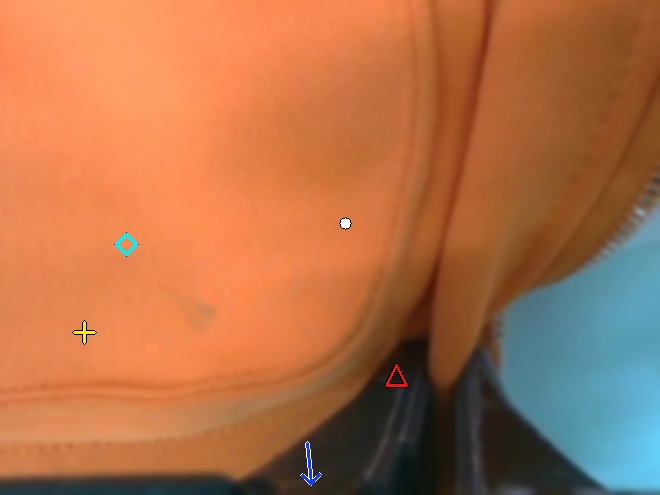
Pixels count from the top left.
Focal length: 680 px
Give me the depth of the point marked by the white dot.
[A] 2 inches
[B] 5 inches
B
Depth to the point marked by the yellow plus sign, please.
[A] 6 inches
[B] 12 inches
A
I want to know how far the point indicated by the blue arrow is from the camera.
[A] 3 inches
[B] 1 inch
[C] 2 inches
A
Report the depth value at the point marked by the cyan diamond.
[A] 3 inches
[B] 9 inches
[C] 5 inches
C
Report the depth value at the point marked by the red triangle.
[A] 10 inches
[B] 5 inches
B
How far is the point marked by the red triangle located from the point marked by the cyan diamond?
2 inches
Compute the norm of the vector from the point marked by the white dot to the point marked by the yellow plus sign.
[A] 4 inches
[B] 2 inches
B
